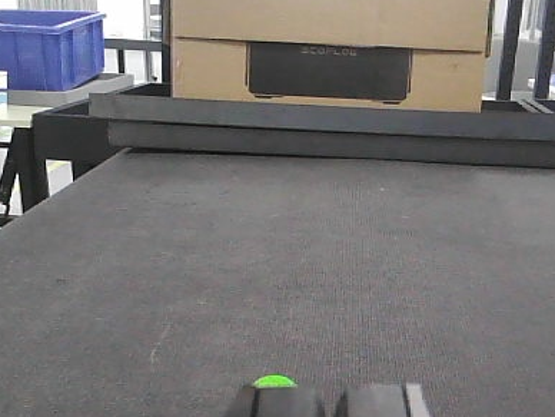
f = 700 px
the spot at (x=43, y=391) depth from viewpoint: 42.7 cm
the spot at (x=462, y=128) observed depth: 103.6 cm
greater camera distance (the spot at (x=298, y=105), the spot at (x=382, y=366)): The spot at (x=298, y=105)
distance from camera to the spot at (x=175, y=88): 111.2 cm
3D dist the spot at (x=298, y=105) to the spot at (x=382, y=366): 64.3 cm
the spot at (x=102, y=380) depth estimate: 44.1 cm
